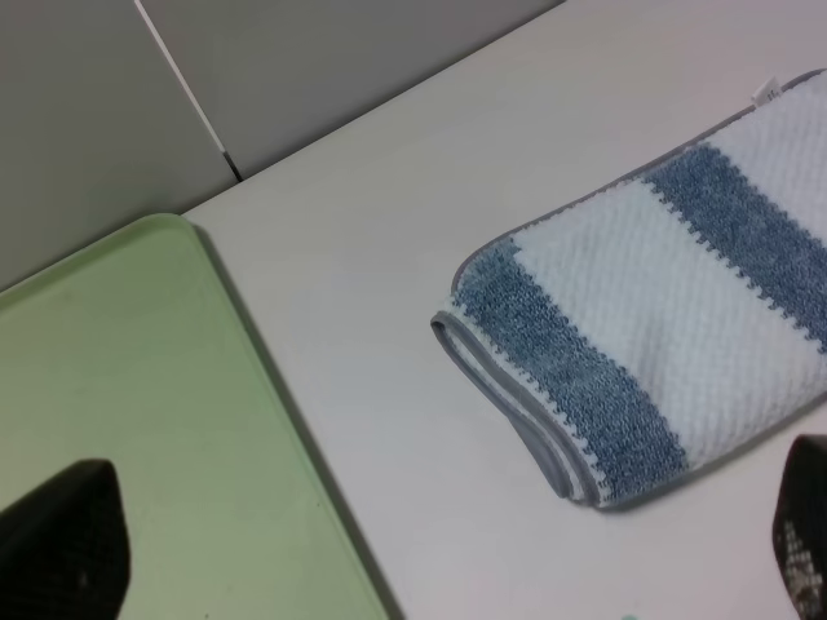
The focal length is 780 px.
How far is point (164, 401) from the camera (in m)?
0.530
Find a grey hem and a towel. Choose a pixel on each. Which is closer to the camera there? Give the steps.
Grey hem: at (443, 323), depth ≈ 47.0 cm
Towel: at (641, 328), depth ≈ 41.9 cm
Depths: 41.9 < 47.0
Closer: towel
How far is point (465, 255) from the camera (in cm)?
54.4
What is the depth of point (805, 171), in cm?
46.9
